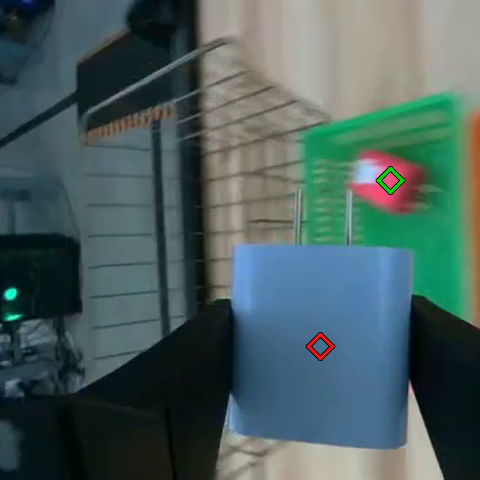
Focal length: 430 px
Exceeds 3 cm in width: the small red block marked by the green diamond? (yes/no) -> Yes
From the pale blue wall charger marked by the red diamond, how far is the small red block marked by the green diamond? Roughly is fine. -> 21 cm
